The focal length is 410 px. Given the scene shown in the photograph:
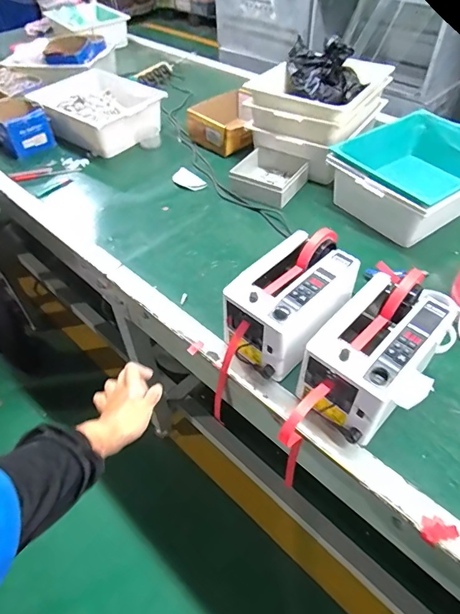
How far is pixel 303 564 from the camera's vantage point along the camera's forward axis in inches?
42.29

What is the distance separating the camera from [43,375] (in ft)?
5.309

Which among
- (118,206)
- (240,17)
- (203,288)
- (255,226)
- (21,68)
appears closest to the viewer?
(203,288)

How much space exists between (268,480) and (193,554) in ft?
0.909

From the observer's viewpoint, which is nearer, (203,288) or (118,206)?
(203,288)

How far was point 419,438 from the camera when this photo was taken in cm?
63.9

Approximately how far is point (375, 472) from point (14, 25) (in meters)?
2.450

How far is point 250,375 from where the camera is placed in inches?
27.77

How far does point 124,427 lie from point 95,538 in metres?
0.822

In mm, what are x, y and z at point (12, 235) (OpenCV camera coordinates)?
(-1061, -349, 2020)

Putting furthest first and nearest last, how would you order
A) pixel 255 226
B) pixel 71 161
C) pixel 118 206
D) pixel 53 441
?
pixel 71 161 > pixel 118 206 > pixel 255 226 > pixel 53 441

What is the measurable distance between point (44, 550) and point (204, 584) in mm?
438

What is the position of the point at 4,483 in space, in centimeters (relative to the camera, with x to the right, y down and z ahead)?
(-19.1, 15.0, 35.1)

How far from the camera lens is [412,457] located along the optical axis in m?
0.623

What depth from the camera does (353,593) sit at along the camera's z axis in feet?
3.348

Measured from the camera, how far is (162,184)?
1.133 metres

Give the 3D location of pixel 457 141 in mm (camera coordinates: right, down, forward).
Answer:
(571, -415, 1040)

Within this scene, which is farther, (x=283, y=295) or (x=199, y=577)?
(x=199, y=577)

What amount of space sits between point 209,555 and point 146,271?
2.478 feet

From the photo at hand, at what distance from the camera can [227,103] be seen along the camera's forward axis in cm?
130.7

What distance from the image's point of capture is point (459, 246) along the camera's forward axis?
0.942 metres

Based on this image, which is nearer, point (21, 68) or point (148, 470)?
point (148, 470)

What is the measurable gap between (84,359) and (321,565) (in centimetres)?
108.5
